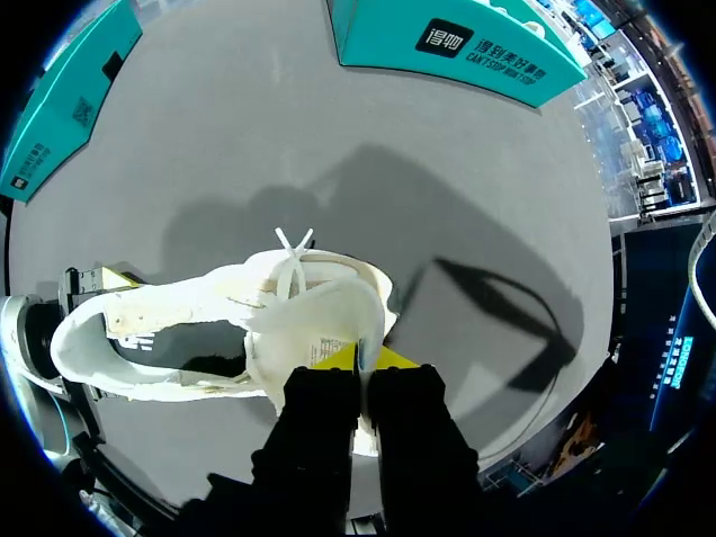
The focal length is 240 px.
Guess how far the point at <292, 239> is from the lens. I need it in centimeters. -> 19.9cm, roughly.
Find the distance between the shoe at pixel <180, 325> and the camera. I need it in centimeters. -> Roughly 17.5cm from the viewpoint.
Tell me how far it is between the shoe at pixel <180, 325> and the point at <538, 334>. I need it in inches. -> They're about 17.0in apart.
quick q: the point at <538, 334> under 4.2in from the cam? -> no
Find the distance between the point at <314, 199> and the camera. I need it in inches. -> Close to 8.0in.
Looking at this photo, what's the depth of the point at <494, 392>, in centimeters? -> Its depth is about 24.3cm.
